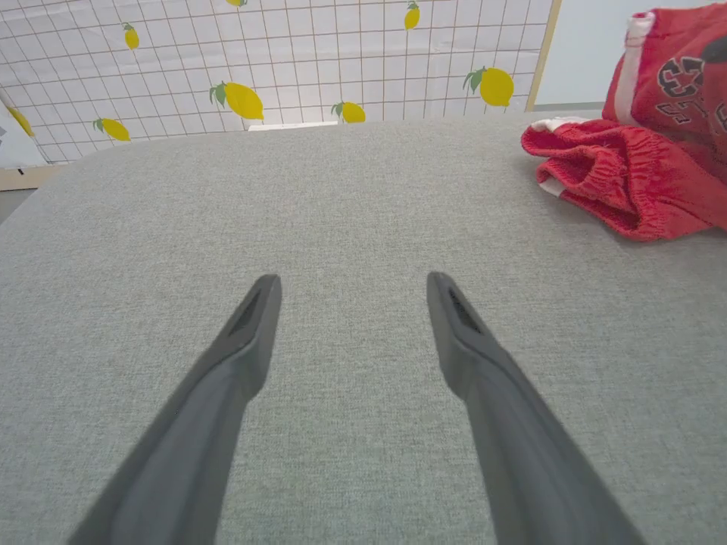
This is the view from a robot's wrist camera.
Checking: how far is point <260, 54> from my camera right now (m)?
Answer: 0.768
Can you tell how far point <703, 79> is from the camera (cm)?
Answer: 21.0
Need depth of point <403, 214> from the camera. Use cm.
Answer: 27.1
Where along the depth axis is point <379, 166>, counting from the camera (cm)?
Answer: 32.3
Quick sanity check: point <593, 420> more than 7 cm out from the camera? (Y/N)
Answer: Y
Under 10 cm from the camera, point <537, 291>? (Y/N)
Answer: N
